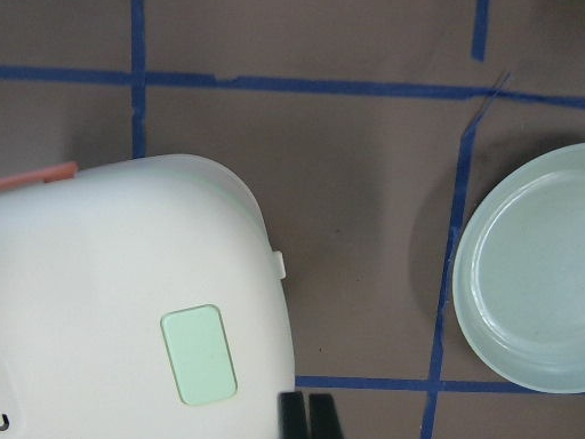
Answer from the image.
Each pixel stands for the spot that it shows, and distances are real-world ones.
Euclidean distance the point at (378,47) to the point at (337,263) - 16.6 cm.
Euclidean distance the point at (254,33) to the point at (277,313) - 23.0 cm.
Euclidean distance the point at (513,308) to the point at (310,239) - 17.4 cm.
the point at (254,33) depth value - 38.7 cm.
